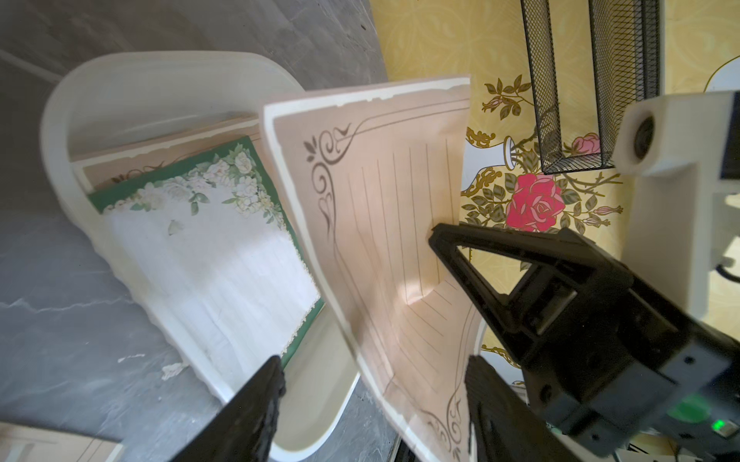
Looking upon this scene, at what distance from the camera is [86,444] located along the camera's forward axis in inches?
5.14

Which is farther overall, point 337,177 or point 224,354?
point 224,354

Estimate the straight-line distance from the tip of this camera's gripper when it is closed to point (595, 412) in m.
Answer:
0.088

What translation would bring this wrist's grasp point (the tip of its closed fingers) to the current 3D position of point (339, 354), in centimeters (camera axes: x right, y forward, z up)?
(-3.1, 15.1, -6.7)

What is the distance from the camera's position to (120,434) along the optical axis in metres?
0.142

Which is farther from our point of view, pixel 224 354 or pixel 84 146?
pixel 224 354

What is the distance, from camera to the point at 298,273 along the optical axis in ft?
0.801

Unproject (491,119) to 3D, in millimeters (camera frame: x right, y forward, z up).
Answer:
(246, 533, 201)

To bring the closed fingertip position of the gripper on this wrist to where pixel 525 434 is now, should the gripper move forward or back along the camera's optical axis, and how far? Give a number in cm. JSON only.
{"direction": "back", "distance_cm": 3.6}

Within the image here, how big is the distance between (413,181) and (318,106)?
6.7 centimetres

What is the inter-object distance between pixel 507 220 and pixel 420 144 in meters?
0.535

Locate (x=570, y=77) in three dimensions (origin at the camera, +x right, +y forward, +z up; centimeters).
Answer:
(35.4, 45.9, 24.3)

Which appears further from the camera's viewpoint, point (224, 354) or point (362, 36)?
point (362, 36)

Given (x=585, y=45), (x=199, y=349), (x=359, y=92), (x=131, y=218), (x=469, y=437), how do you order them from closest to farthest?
(x=359, y=92) → (x=469, y=437) → (x=131, y=218) → (x=199, y=349) → (x=585, y=45)

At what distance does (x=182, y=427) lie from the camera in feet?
0.545

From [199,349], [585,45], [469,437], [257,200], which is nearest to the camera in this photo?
[469,437]

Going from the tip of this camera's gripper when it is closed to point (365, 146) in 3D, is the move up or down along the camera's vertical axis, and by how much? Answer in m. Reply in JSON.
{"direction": "up", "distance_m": 0.081}

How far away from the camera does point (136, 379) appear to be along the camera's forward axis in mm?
151

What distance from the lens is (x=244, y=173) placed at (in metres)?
0.207

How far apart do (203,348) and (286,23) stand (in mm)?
313

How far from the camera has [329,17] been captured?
36.7 centimetres

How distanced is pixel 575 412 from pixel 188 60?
236 millimetres

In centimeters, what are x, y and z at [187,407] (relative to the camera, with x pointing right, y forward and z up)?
(-12.2, 17.0, -11.4)

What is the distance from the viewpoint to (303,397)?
22.3 cm

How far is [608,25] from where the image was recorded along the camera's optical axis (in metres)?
0.370

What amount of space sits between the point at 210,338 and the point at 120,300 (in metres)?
0.055

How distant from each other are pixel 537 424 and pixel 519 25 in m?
0.599
